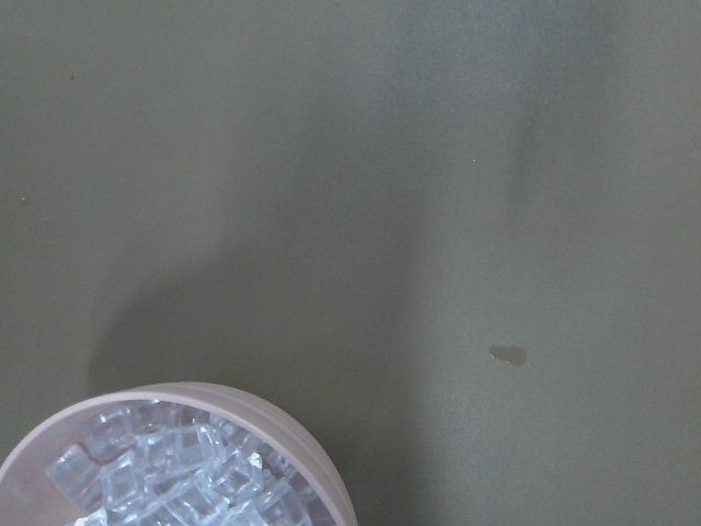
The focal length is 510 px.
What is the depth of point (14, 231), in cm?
34.6
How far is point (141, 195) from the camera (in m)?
0.330
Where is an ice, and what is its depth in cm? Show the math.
Location: (73, 473)
Edges: (60, 457), (100, 502)
Apparent size = √((100 − 60)² + (502 − 457)²) = 60 px
Physical size ≈ 3.4 cm
Depth = focal length × physical size / apparent size = 510 × 3.4 / 60 = 28.9 cm
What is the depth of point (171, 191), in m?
0.327
